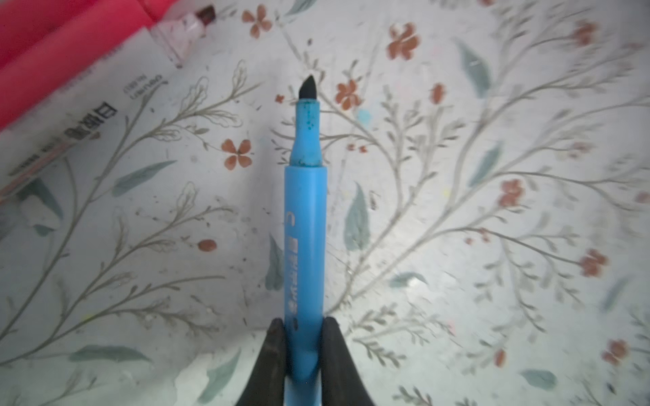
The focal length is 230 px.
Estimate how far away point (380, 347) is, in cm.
12.4
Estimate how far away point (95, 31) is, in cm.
8.0
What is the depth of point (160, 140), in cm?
9.9
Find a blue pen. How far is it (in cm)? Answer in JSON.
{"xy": [305, 172], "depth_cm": 7.3}
